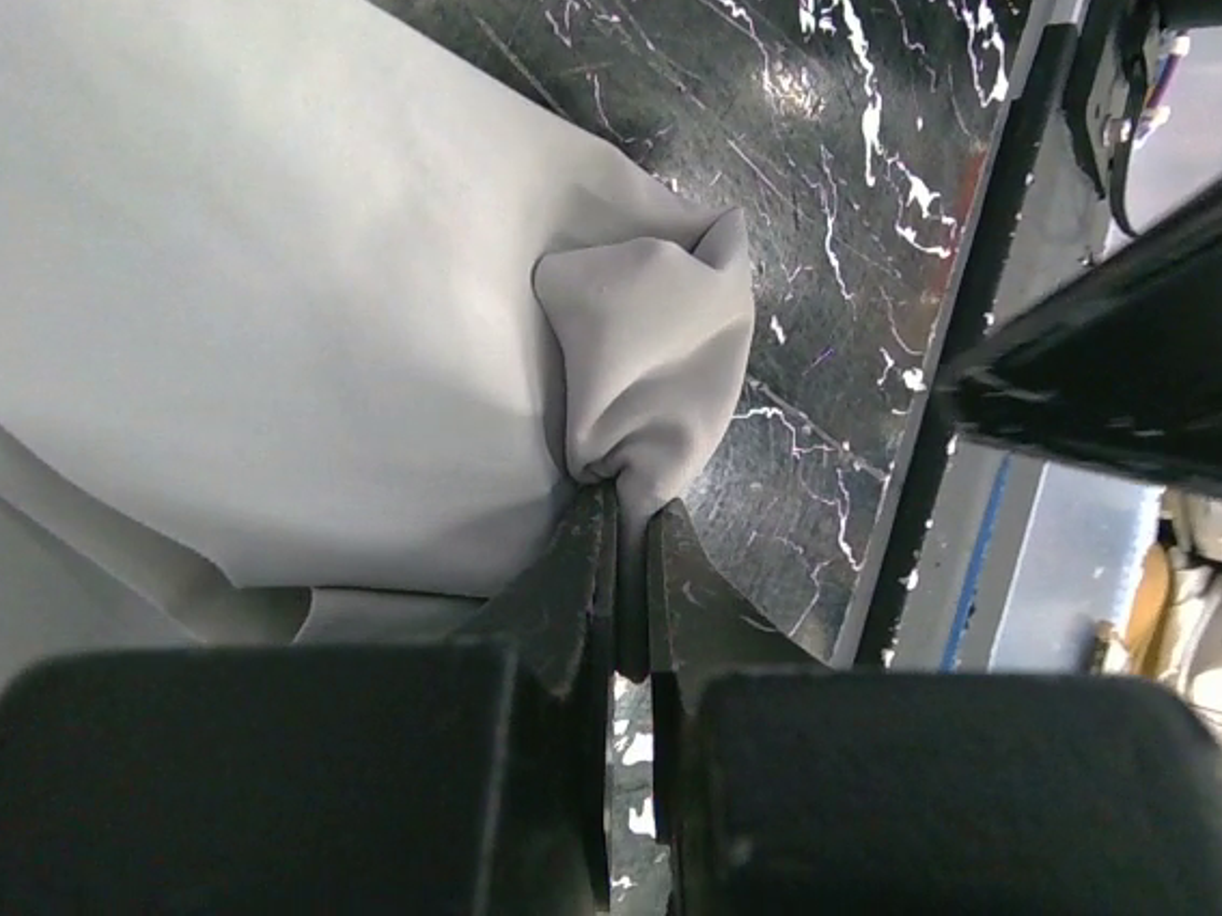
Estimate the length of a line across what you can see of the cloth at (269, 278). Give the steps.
Physical size ≈ 7.5 cm
Edge pixels: (103, 566), (413, 33)
Apparent size = √((413 - 103)² + (566 - 33)²) = 617 px
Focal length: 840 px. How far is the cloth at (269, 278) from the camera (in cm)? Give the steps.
Depth = focal length · physical size / apparent size = 840 · 7.5 / 617 = 10.2 cm
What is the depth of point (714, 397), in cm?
14.4
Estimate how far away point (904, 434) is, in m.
0.273
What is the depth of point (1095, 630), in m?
0.587
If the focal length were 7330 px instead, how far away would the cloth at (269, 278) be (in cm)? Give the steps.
Depth = focal length · physical size / apparent size = 7330 · 7.5 / 617 = 89.1 cm
